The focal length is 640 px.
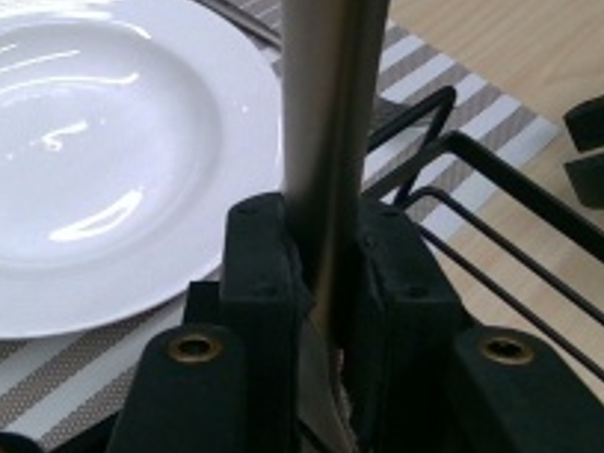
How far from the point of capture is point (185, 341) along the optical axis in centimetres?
7.2

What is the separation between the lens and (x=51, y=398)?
233 millimetres

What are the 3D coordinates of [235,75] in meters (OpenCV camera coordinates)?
(-0.032, -0.072, 0.305)

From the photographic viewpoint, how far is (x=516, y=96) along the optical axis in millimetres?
373

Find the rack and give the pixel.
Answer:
(584,253)

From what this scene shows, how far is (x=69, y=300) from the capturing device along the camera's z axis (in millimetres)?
224

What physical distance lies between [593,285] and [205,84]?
20.3 cm

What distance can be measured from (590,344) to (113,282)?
0.656 feet

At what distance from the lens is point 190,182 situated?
285mm

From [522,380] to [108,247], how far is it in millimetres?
221

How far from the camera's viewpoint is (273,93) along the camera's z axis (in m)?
0.30

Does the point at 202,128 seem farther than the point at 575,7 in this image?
No

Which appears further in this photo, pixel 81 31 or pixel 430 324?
pixel 81 31

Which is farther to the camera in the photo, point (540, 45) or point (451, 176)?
point (540, 45)

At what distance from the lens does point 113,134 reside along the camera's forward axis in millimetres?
304

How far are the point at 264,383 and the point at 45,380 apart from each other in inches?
7.39

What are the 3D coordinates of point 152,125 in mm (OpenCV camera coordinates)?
(-73, -49, 310)

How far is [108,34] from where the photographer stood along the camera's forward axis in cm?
32.2

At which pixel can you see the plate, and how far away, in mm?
[28,152], 290 mm
